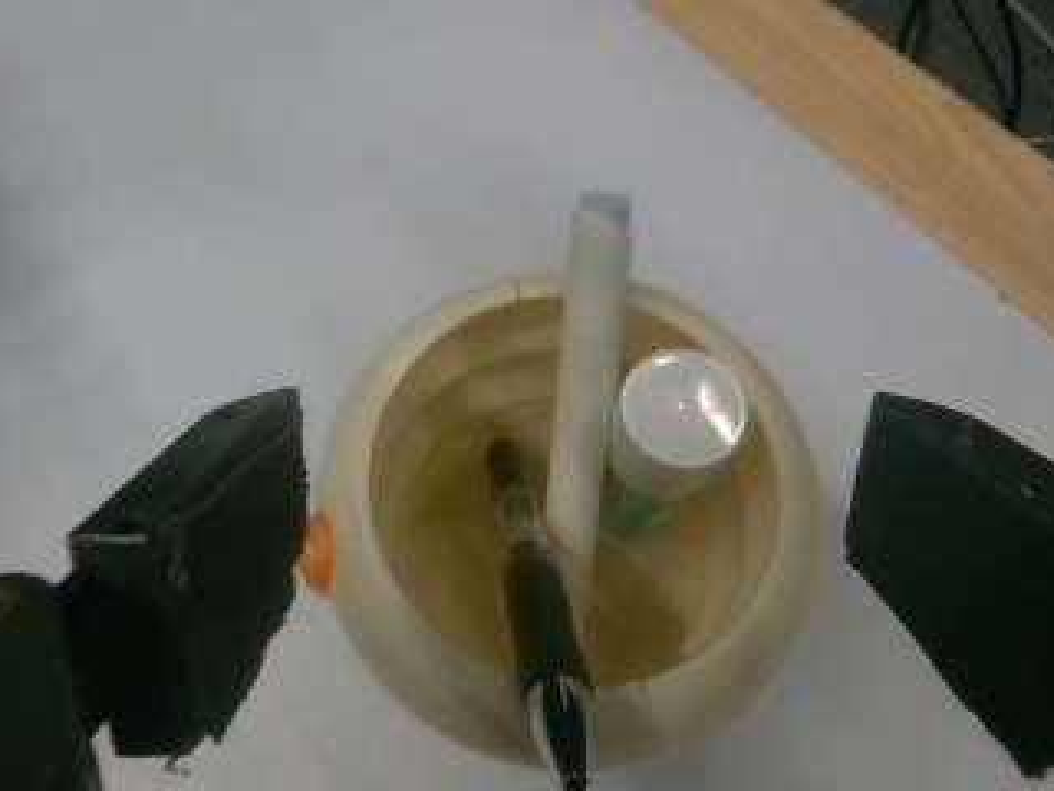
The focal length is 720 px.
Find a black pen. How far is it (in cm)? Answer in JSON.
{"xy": [535, 608], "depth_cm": 12.5}
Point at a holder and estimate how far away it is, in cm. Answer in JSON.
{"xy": [729, 650], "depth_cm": 12.4}
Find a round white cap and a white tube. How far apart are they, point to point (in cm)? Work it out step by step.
Round white cap: at (676, 410), depth ~ 14.1 cm
White tube: at (591, 380), depth ~ 14.6 cm
Difference across the image ~ 1.7 cm
Depth difference = 14.6 - 14.1 = 0.5 cm
Total distance = sqrt(difference across the image**2 + depth difference**2) = sqrt(1.7**2 + 0.5**2) = 1.8 cm
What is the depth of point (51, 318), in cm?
26.3
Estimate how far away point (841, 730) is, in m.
0.207
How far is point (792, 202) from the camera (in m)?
0.284
